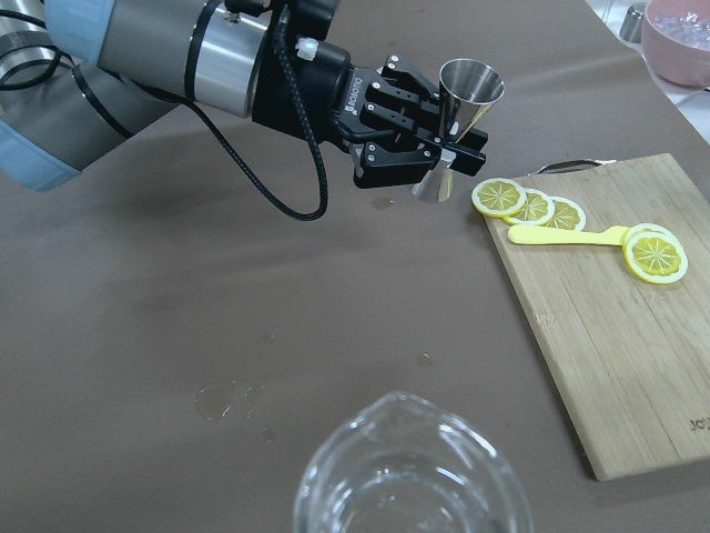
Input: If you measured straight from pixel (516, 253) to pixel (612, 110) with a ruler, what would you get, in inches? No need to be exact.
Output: 12 in
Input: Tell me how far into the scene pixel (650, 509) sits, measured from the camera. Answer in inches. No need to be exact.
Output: 16 in
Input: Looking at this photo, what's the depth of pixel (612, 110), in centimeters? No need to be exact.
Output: 69 cm
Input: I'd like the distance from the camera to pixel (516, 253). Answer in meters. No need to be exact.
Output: 0.53 m
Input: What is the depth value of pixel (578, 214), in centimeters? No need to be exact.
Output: 55 cm
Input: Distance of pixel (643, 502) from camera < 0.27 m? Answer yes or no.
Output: No
